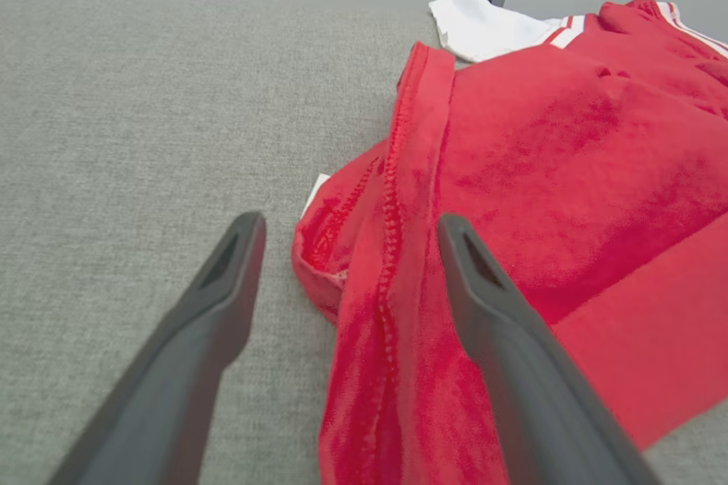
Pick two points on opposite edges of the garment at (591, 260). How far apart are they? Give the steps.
Actual span ≈ 12.9 cm
Edge pixels: (472, 65), (688, 419)
Apparent span = √((688 − 472)² + (419 − 65)²) = 415 px
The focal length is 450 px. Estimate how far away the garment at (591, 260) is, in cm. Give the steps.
Depth = focal length × actual span / apparent span = 450 × 12.9 / 415 = 14.0 cm
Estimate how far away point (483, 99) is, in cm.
15.1
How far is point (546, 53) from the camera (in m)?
0.170
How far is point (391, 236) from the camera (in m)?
0.117
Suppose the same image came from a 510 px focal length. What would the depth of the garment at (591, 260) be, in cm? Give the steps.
Depth = focal length × actual span / apparent span = 510 × 12.9 / 415 = 15.9 cm
